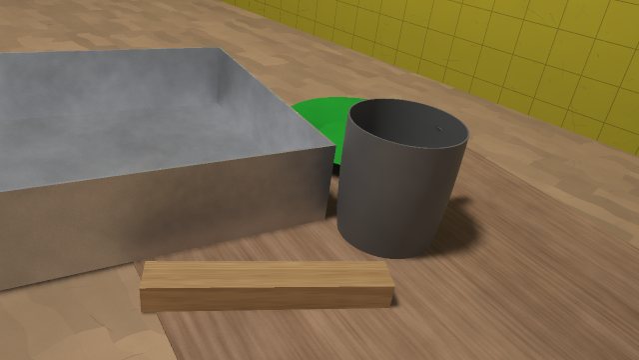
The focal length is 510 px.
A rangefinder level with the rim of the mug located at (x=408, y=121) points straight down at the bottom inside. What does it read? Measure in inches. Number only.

3.2

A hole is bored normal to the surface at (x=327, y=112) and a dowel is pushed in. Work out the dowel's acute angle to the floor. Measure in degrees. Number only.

69

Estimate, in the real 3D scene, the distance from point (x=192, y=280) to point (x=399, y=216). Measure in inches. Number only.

5.2

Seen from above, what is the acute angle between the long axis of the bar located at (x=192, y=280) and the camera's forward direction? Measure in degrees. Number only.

77

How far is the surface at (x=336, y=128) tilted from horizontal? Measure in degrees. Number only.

0

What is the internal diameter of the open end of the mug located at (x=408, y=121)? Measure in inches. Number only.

3.0

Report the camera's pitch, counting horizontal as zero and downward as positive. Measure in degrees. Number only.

29

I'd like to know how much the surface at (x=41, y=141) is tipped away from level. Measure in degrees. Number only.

0

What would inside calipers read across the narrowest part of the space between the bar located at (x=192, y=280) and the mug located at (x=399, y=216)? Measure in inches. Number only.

0.9

